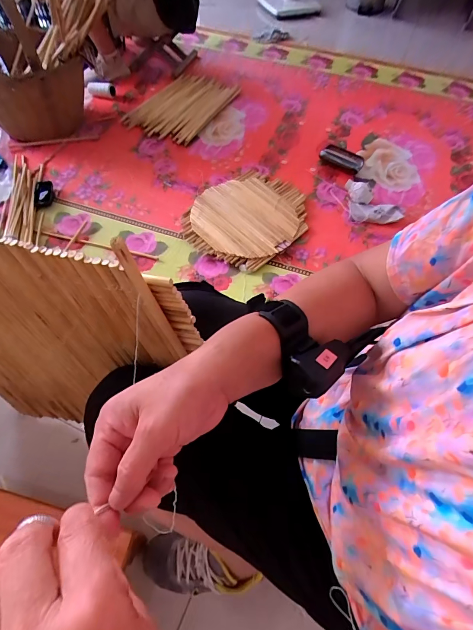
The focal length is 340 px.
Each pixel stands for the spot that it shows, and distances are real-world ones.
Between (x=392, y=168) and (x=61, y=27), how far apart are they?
1120mm

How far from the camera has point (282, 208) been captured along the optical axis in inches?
40.69

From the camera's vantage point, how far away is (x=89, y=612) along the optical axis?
0.130 metres

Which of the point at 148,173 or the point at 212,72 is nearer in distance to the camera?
the point at 148,173

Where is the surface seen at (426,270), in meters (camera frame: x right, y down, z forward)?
(0.163, -0.039, 0.289)

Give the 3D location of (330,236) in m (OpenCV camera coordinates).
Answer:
(0.289, -0.241, 1.027)

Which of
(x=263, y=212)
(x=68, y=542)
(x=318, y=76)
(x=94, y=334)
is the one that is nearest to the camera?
(x=68, y=542)

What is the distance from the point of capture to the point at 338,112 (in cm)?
131.3

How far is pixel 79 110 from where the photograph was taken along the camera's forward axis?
46.13 inches

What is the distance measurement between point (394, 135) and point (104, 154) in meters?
1.106

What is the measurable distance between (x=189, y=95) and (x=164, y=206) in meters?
0.479

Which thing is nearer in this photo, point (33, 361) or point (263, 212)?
point (33, 361)

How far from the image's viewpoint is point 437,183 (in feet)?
3.950

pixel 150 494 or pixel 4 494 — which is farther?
pixel 4 494

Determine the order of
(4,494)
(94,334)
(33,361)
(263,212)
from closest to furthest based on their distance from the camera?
1. (94,334)
2. (4,494)
3. (33,361)
4. (263,212)

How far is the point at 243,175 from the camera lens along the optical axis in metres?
1.109

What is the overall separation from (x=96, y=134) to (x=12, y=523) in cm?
118.3

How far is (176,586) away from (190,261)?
723 millimetres

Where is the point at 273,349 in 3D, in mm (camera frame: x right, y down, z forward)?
(31, 29, 285)

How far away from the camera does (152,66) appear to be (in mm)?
1281

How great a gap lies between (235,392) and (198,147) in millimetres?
1068

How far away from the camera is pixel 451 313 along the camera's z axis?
0.256 meters

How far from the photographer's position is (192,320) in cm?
34.3
